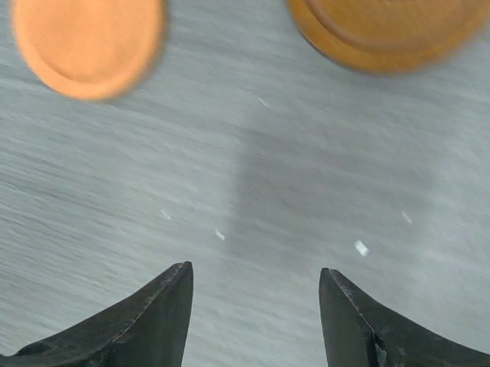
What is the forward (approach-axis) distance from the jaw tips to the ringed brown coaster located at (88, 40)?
About 14.4cm, forward only.
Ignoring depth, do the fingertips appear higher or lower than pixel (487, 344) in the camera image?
The fingertips are higher in the camera image.
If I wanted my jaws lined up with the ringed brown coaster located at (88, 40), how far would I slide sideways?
9.4cm to the left, approximately.
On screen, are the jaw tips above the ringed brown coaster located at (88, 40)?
No.
